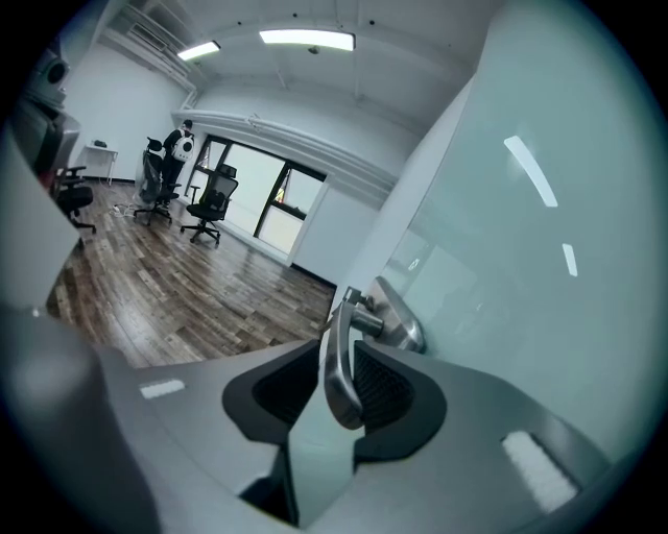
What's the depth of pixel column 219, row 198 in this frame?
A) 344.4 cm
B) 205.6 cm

B) 205.6 cm

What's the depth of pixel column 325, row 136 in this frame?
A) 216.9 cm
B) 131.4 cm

A) 216.9 cm

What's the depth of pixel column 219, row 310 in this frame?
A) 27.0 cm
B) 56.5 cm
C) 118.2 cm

C) 118.2 cm

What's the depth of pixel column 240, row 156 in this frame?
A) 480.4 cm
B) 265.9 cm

B) 265.9 cm

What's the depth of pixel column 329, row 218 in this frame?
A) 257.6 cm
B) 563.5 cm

A) 257.6 cm

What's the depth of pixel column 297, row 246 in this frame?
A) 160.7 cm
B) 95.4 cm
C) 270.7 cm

C) 270.7 cm

